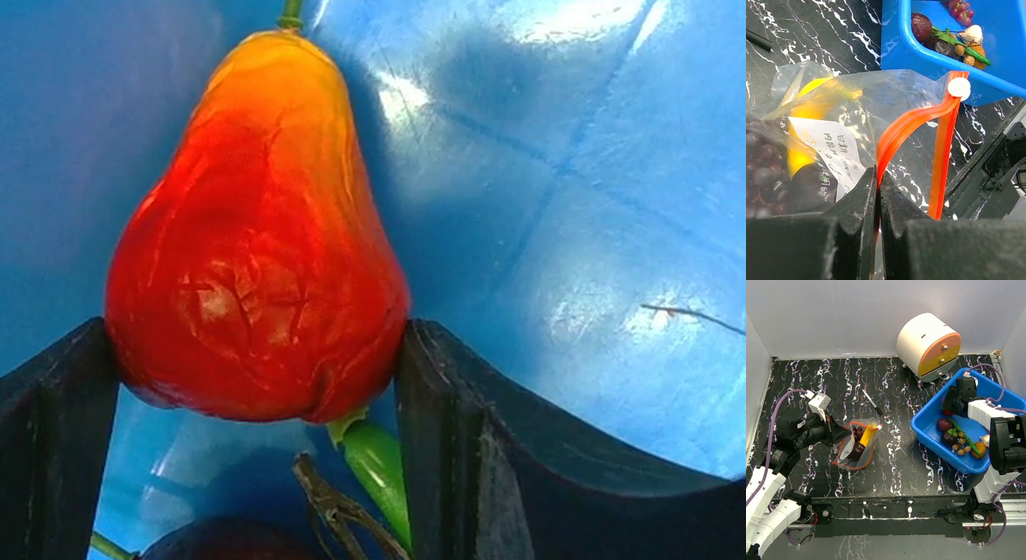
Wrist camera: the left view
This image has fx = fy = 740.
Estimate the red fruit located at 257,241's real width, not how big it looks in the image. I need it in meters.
0.050 meters.
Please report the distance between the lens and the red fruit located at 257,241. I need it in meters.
0.123 meters.
